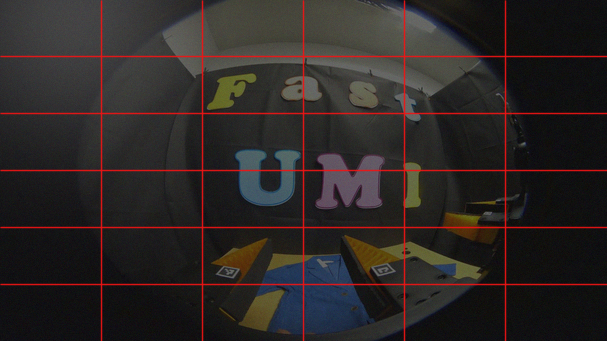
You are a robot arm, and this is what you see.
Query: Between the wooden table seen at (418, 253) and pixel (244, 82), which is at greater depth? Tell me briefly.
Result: My answer is pixel (244, 82).
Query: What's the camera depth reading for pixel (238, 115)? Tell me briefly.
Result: It's 721 mm away.
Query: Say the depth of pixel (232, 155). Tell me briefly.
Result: Estimated at 726 mm.
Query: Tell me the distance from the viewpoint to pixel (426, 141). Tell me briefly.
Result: It's roughly 664 mm from the lens.
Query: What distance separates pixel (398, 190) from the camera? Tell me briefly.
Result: Around 693 mm.
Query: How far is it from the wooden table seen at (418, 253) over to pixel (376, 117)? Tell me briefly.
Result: Estimated: 901 mm.
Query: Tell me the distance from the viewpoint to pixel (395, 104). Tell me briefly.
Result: Pixel (395, 104) sits about 701 mm away.
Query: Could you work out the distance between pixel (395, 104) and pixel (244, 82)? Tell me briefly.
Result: It comes to 937 mm.
